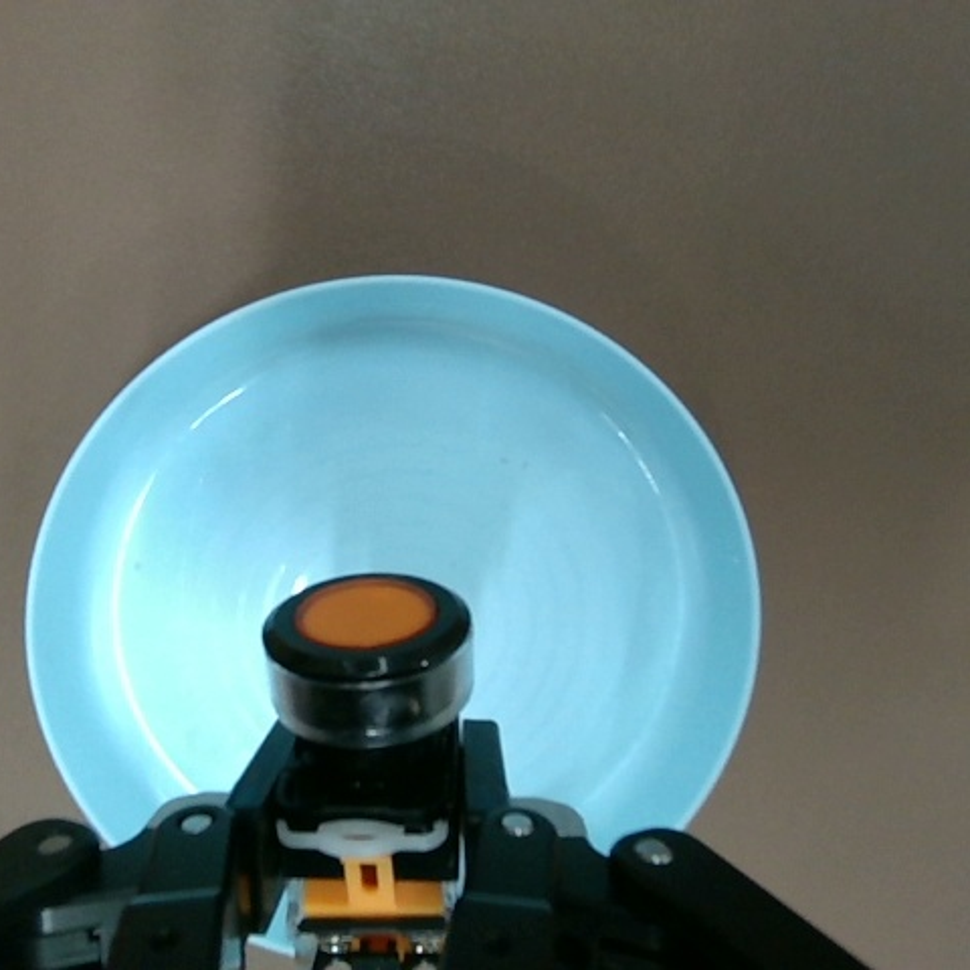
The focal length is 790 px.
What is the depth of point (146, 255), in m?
0.197
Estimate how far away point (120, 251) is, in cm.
19.7
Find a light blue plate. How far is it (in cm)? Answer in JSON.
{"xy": [449, 433], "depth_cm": 20.3}
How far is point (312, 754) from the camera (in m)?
0.131
